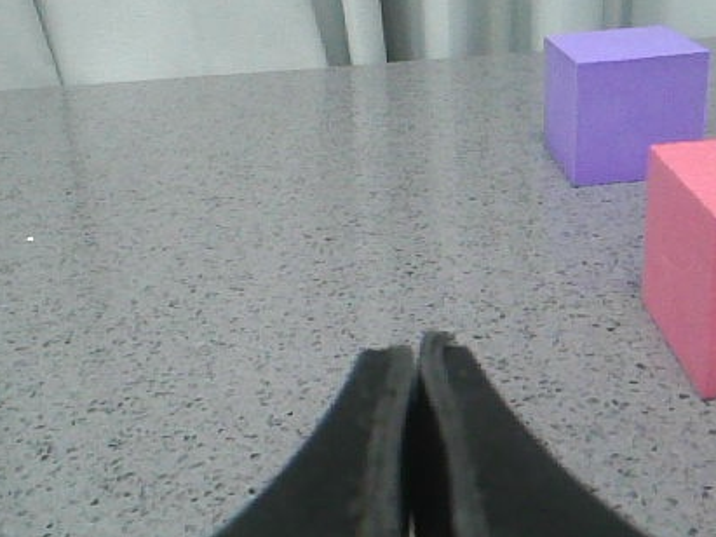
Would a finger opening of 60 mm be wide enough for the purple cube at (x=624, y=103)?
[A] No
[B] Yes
A
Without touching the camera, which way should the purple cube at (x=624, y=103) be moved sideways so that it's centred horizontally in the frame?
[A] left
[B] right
A
